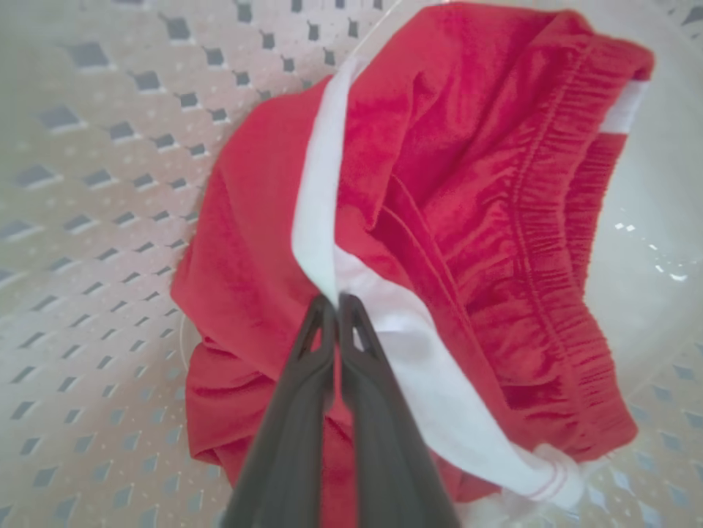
- the spot at pixel 77,434 camera depth (millimeters): 125
- the spot at pixel 154,326 depth estimate (millimeters): 142
- measured distance the spot at pixel 116,460 to the spot at pixel 164,419 (millimeters): 24
- depth reading for the spot at pixel 107,493 (millimeters): 136
- the spot at pixel 150,339 distance from viewpoint (millimeters): 144
